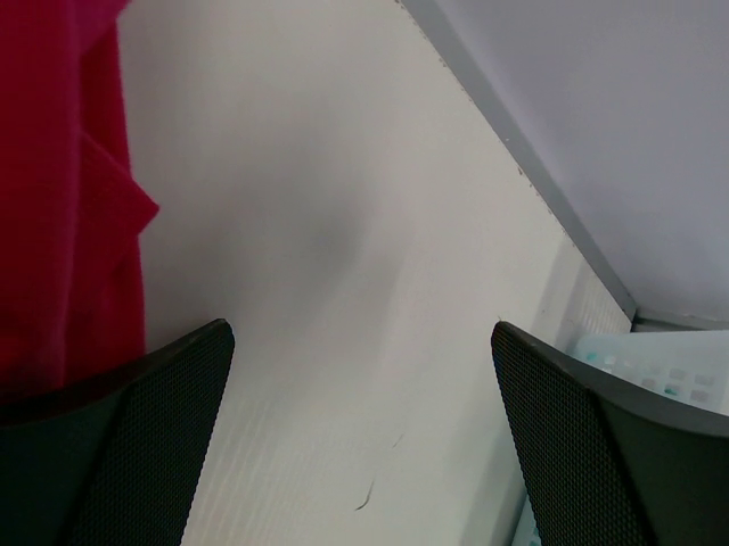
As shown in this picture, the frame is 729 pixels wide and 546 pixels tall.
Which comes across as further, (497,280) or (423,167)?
(497,280)

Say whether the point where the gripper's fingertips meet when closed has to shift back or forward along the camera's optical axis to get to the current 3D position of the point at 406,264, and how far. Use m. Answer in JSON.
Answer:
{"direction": "forward", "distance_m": 0.059}

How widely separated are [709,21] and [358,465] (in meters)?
0.236

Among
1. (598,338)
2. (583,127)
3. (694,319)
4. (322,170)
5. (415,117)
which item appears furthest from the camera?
(694,319)

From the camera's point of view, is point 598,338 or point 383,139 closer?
point 383,139

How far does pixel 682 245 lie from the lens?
339 mm

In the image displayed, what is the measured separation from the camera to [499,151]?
248 millimetres

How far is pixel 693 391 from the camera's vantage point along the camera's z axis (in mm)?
258

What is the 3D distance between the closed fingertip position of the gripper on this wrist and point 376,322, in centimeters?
5.2

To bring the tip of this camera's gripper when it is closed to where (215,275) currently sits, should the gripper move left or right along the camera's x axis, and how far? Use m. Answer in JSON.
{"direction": "left", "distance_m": 0.047}

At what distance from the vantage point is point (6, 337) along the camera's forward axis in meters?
0.086

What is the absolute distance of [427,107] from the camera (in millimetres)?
205

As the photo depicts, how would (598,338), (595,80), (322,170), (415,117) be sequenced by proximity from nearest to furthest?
(322,170) → (415,117) → (595,80) → (598,338)

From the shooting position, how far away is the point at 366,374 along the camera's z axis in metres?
0.200

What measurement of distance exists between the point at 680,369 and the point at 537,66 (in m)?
0.200

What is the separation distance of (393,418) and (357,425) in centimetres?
2.3

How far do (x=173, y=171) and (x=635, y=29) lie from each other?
197mm

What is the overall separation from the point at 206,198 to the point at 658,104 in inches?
8.75

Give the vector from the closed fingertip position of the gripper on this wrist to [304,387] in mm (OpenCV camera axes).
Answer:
(-22, 28, 29)

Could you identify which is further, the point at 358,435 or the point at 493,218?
the point at 493,218

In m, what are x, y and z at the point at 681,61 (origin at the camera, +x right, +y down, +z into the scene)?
(0.140, -0.093, 0.196)

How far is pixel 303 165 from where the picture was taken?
165mm

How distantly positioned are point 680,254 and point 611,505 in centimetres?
35.3

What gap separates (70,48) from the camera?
8.5cm

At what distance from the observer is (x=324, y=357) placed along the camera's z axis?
0.601ft

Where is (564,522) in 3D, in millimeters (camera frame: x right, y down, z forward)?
(42, 53, 94)

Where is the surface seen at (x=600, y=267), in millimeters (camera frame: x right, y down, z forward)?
(212, -4, 401)
